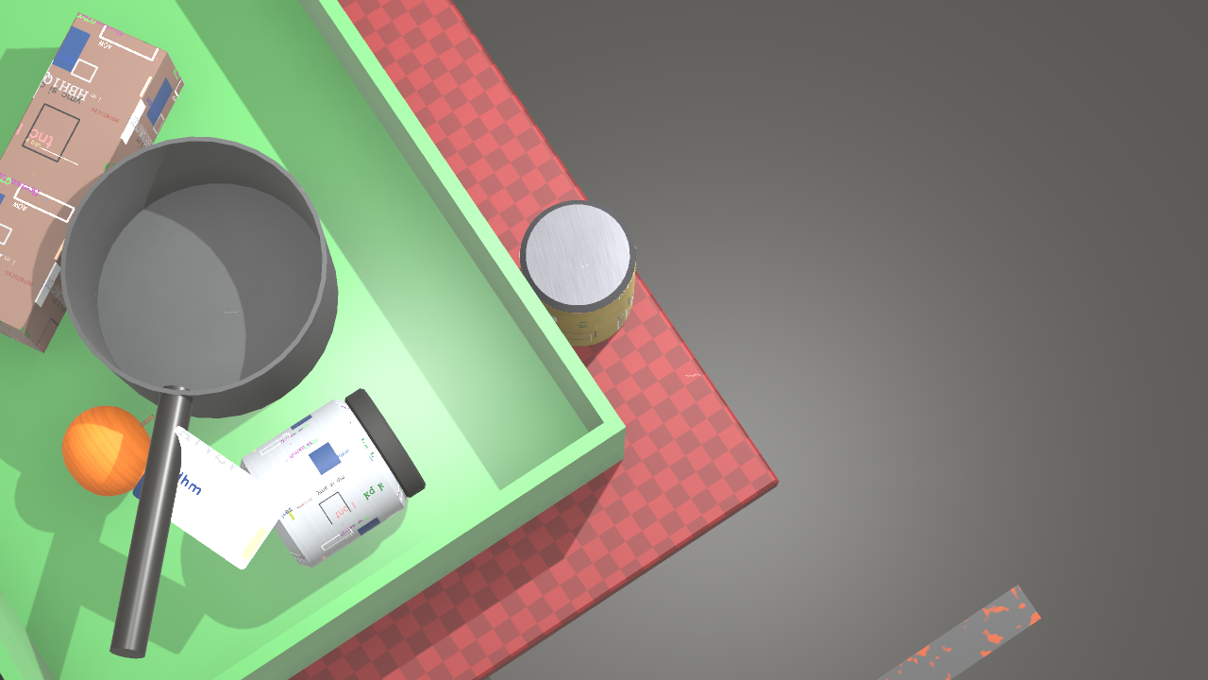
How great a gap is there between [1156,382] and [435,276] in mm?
944

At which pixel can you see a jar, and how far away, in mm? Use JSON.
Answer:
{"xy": [335, 476], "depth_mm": 1546}

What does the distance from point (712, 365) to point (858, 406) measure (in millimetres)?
145

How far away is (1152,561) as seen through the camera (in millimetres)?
2309

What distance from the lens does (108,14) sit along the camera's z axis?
1.70 m

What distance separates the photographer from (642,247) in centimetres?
237.1

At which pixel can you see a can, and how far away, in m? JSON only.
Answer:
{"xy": [581, 268], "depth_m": 1.550}

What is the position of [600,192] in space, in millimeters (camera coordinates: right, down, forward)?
(-3, -144, 2383)

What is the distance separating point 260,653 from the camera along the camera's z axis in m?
1.49

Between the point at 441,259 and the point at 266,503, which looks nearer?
the point at 266,503

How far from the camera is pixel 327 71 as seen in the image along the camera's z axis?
1689 mm

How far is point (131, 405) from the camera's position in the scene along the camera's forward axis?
164.0cm

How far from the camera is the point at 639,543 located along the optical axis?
1.62 m

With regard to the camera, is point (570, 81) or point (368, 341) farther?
point (570, 81)

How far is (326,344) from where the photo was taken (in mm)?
1643

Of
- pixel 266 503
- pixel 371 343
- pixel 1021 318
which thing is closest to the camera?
pixel 266 503

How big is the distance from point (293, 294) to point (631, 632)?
0.75m

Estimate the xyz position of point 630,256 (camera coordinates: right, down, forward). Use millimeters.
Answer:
(17, -53, 1553)

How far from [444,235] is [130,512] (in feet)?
0.92
